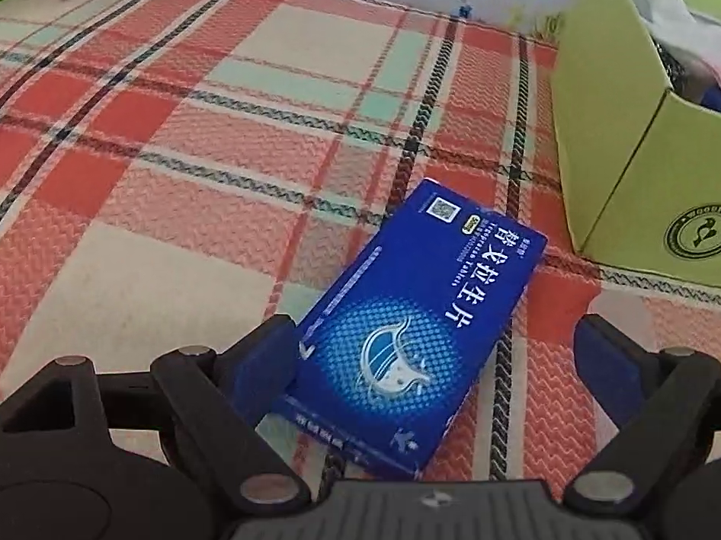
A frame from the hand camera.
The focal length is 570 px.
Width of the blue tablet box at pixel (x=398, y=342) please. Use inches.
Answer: 2.1 inches
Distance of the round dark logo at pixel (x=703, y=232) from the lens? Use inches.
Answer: 8.5 inches
